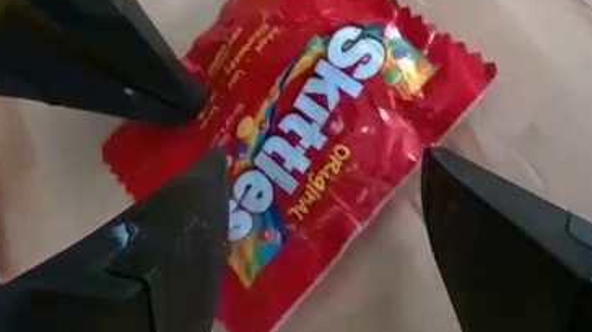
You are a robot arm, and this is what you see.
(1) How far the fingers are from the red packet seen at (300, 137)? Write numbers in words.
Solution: twenty-four millimetres
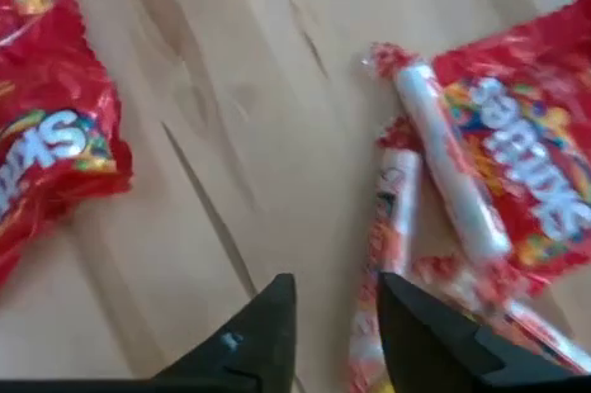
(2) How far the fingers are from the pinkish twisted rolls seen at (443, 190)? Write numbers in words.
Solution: fifty millimetres
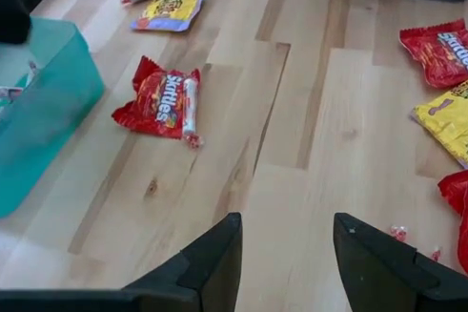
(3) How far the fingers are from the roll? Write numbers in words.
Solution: two hundred twenty-two millimetres
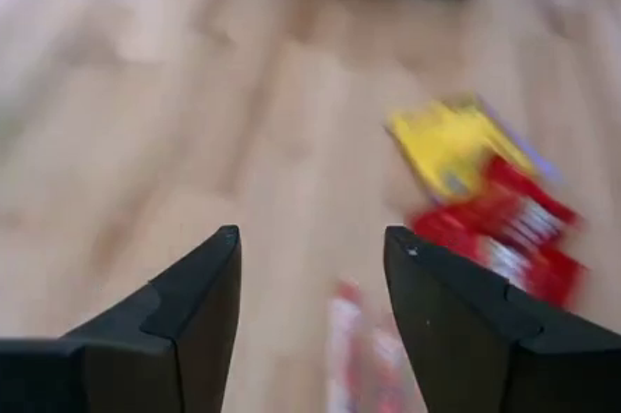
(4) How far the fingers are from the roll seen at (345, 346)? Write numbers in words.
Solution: one hundred thirty-two millimetres
